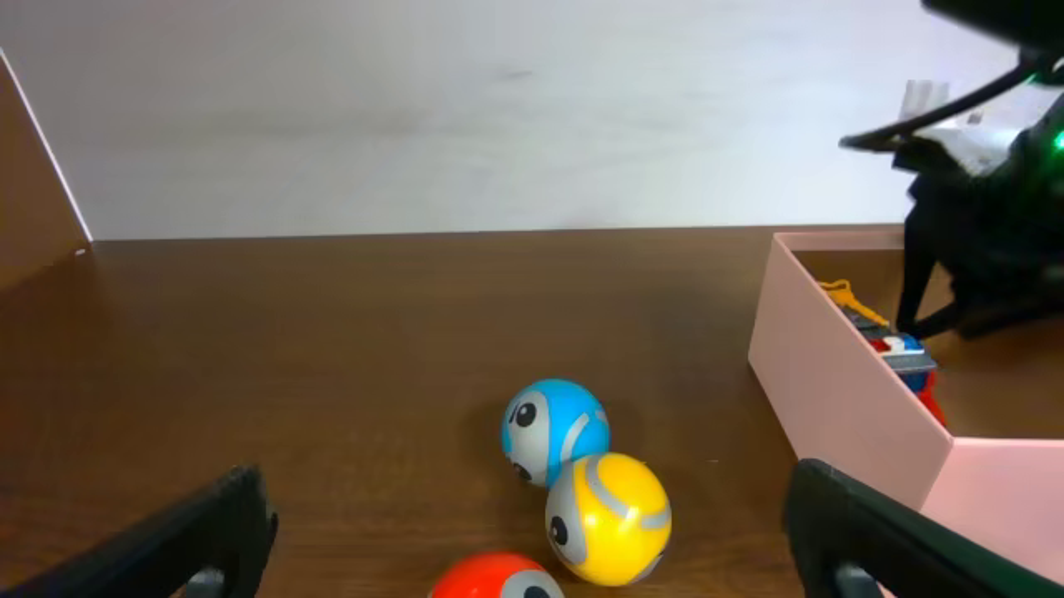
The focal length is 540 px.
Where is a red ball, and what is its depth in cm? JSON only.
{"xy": [496, 573], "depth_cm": 20.4}
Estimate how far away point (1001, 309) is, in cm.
26.7
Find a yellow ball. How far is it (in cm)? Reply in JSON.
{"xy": [607, 500], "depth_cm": 23.3}
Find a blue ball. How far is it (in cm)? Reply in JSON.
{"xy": [556, 426], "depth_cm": 27.7}
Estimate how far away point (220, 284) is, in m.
0.537
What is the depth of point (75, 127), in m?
0.581
